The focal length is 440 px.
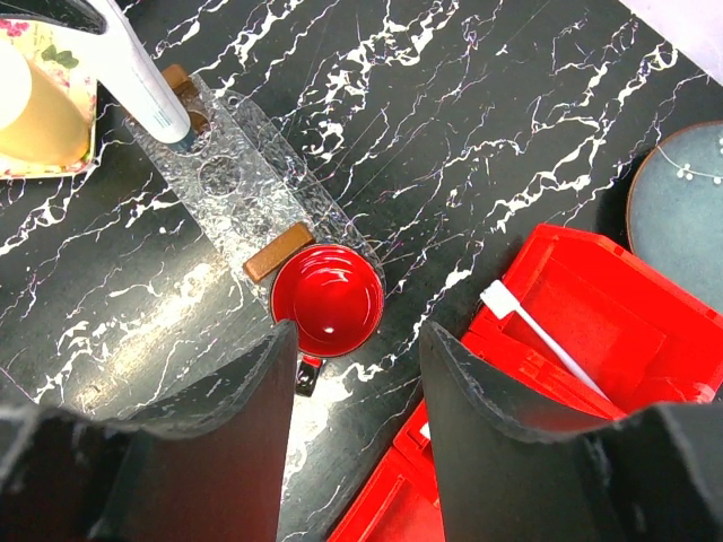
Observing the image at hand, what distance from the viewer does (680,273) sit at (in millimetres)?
426

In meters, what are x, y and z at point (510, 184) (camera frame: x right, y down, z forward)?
(0.145, -0.092, 0.444)

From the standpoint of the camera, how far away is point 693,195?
438 millimetres

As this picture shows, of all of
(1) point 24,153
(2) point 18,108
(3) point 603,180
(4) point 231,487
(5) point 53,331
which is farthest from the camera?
(3) point 603,180

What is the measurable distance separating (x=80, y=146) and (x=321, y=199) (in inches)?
9.14

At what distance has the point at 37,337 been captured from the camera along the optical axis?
416 mm

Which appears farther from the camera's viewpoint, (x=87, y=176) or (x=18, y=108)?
(x=87, y=176)

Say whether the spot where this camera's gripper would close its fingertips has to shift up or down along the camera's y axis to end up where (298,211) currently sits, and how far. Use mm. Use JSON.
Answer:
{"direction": "up", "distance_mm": 72}

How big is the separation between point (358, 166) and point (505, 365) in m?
0.234

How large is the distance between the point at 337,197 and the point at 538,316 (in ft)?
0.749

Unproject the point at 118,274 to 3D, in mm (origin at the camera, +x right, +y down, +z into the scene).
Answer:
(-240, -1, 424)

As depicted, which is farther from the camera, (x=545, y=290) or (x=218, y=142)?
(x=545, y=290)

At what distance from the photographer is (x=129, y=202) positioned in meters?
0.433

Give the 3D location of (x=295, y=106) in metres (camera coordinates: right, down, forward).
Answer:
(-0.072, -0.172, 0.448)

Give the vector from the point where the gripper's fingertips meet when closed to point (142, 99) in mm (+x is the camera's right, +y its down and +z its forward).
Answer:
(-142, -132, 133)

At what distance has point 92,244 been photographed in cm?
42.7

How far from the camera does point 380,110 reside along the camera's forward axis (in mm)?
449

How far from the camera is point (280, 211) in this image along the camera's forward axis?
0.363m

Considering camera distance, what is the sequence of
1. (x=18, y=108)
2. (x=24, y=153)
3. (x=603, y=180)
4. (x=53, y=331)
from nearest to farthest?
(x=18, y=108) < (x=24, y=153) < (x=53, y=331) < (x=603, y=180)

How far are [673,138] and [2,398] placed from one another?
689mm

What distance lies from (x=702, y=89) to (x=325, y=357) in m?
0.479

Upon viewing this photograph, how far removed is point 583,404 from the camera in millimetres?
341

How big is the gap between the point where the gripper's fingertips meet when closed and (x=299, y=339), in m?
0.213

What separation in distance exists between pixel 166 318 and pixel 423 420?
0.842 ft

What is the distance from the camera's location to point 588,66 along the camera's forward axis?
46.0 cm

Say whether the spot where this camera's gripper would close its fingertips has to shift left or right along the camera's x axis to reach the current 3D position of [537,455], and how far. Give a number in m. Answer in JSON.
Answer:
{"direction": "right", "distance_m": 0.022}
